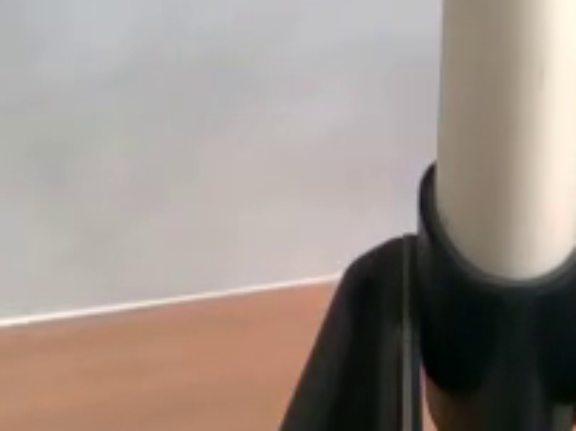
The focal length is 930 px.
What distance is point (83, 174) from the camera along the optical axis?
74.4 centimetres

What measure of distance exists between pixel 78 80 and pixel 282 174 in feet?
0.628

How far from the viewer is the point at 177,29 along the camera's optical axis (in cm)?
69.4

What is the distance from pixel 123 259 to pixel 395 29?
295 mm

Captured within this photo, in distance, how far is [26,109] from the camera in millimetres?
694

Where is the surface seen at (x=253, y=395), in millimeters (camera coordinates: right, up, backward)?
(-25, -143, -739)

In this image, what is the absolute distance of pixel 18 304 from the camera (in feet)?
2.608

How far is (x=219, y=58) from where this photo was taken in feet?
2.354

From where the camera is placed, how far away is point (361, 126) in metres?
0.803

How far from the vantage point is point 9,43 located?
2.170 ft

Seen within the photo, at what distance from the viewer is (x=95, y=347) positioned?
0.758 metres

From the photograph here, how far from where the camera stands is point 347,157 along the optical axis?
0.821 metres

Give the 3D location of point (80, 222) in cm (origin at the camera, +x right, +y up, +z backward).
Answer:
(-15.9, -0.8, -77.3)

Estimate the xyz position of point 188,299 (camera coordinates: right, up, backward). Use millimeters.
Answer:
(-84, -76, -846)

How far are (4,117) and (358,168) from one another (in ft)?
0.967
